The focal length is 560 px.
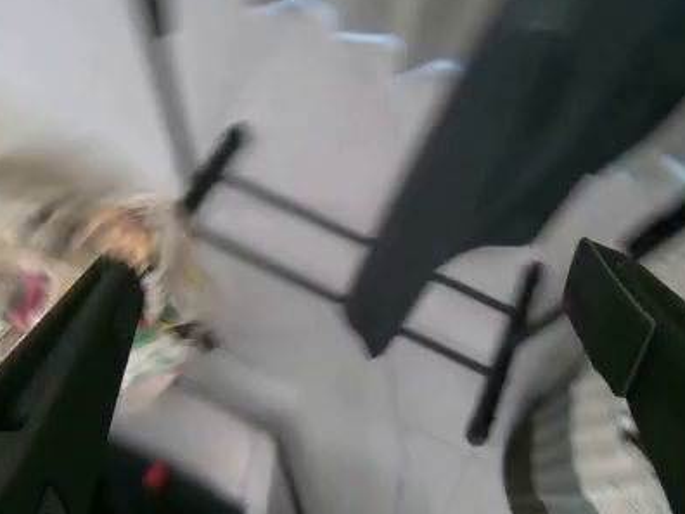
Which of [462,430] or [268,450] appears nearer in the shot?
[268,450]

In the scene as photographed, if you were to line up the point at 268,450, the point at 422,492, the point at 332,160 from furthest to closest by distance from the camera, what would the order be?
the point at 332,160, the point at 422,492, the point at 268,450

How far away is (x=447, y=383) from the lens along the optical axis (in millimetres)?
1086

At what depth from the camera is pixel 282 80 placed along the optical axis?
134.3 cm

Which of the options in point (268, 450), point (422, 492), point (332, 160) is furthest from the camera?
point (332, 160)

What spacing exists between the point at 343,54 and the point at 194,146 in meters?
0.45

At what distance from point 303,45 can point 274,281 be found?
0.64m

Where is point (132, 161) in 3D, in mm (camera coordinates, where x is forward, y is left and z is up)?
(1199, 461, 209)

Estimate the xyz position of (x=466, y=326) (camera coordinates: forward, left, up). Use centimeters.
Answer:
(114.0, -24.7, -13.9)

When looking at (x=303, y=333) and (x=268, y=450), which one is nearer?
(x=268, y=450)

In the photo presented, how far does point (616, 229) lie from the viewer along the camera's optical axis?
1.29 meters

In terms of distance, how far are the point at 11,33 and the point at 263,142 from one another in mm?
663

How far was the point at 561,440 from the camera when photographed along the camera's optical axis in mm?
789

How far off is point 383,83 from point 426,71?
11.8cm

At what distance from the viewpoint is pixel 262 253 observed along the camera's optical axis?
115.0cm

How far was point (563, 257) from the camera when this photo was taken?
123.9 cm

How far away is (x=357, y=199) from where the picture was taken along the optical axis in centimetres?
123.5

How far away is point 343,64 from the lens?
4.541 feet

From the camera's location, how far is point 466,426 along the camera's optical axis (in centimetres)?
105.7

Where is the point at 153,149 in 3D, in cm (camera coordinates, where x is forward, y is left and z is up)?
(122.0, 42.2, 23.8)

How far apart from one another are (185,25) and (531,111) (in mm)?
1137

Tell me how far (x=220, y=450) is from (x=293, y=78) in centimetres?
91.4

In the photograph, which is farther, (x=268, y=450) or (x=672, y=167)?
(x=672, y=167)
